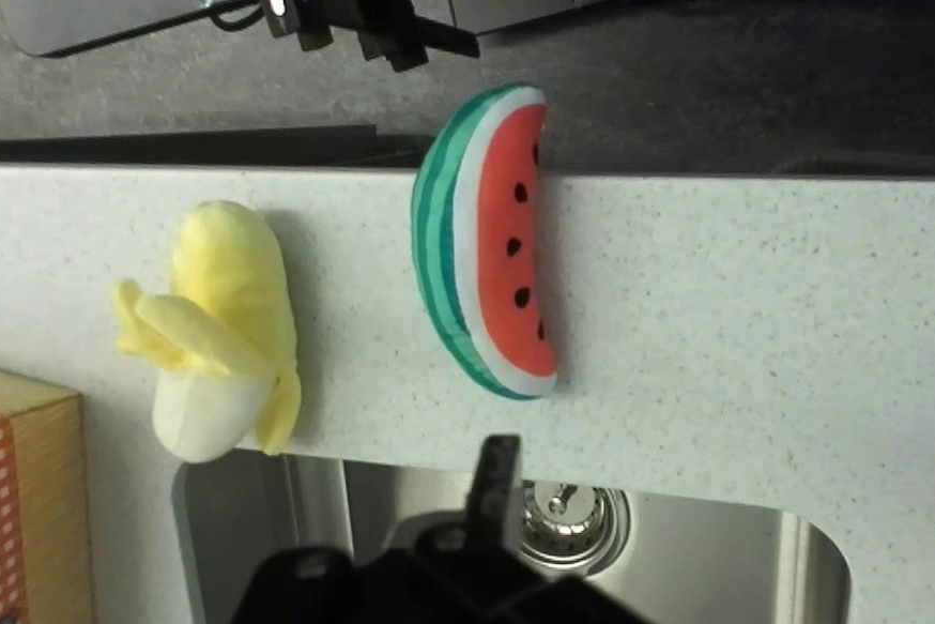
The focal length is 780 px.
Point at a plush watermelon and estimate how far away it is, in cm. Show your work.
Pixel: (476, 176)
Edges: (475, 98), (487, 388)
Span in the image = sqrt((487 - 475)**2 + (388 - 98)**2) = 290 px
True span ~ 12.0 cm
Distance = focal length * true span / span in the image = 780 * 12.0 / 290 = 32.3 cm
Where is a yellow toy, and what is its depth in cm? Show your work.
Pixel: (211, 331)
Edges: (193, 210), (219, 455)
Span in the image = sqrt((219 - 193)**2 + (455 - 210)**2) = 246 px
True span ~ 11.6 cm
Distance = focal length * true span / span in the image = 780 * 11.6 / 246 = 36.8 cm
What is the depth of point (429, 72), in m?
1.22
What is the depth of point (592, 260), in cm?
35.3
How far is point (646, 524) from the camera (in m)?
0.55
